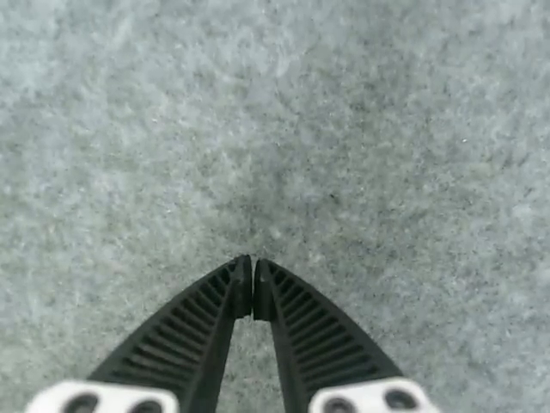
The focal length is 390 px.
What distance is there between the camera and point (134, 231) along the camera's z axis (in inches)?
5.45

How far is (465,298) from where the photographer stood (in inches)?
5.76

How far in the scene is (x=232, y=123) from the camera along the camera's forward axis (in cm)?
13.9

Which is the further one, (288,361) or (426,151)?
(426,151)

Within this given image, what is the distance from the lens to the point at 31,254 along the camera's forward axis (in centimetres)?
13.6

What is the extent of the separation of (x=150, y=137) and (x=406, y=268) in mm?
104

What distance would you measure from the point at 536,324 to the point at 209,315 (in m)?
0.13

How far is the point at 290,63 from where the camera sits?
139 millimetres

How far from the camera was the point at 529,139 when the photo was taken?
14.6cm

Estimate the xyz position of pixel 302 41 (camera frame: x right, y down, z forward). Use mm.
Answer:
(7, -59, 139)

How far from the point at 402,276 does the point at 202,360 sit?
3.40 inches

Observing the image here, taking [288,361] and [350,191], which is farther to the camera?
[350,191]

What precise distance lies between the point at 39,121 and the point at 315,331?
0.385 feet

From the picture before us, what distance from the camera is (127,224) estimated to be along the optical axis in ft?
0.45

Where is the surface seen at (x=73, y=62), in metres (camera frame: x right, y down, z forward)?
(-0.073, -0.050, 0.135)

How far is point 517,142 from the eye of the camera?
0.15m

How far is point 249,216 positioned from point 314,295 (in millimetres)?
44

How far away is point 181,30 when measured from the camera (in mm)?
137

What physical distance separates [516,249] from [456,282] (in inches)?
1.01

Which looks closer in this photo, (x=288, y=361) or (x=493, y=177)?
(x=288, y=361)

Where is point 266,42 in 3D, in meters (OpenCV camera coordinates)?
(-0.006, -0.058, 0.139)
